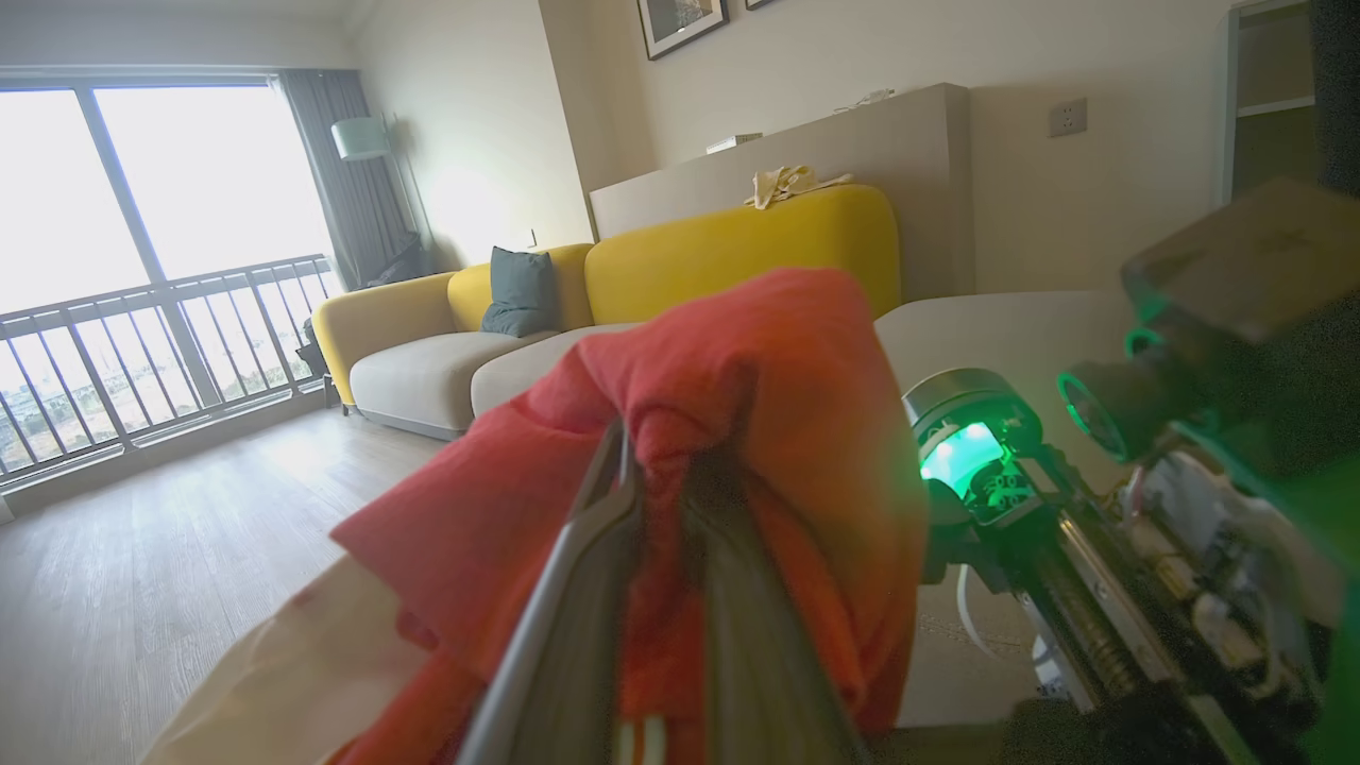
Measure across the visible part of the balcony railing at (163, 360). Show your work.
Real span ≈ 72.8 cm
Endpoints: (148, 286), (178, 427)
Apparent span = √((178 − 148)² + (427 − 286)²) = 144 px
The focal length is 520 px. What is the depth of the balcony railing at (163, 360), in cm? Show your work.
Depth = focal length × real span / apparent span = 520 × 72.8 / 144 = 262.9 cm
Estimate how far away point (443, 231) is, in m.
3.07
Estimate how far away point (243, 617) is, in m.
1.12
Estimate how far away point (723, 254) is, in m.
1.50
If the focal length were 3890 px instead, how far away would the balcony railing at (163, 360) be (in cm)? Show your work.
Depth = focal length × real span / apparent span = 3890 × 72.8 / 144 = 1966.6 cm
